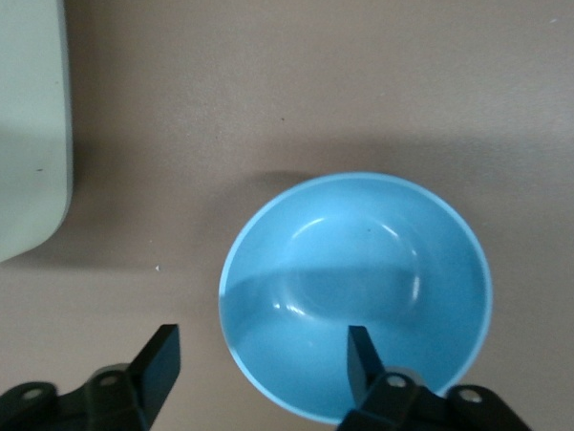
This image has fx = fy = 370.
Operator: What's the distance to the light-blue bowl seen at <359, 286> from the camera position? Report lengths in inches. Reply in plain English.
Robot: The light-blue bowl seen at <359, 286> lies at roughly 9in from the camera.
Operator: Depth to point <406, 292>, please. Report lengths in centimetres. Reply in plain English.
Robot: Point <406, 292> lies at roughly 22cm from the camera.
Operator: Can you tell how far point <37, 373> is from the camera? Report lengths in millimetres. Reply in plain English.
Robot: The range from the camera to point <37, 373> is 256mm.
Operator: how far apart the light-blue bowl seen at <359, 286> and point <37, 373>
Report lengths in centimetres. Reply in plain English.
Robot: The distance of the light-blue bowl seen at <359, 286> from point <37, 373> is about 23cm.
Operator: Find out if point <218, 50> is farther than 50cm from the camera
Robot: Nope.
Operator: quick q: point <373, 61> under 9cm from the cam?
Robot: Nope.
